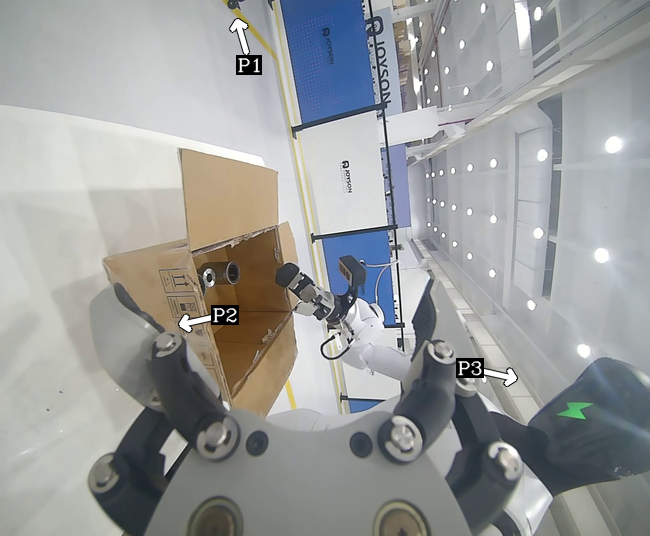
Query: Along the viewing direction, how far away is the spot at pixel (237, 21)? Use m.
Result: 1.92
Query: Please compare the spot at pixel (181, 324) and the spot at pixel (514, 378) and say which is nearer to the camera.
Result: spot at pixel (181, 324)
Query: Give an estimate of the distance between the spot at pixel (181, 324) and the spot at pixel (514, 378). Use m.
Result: 6.32
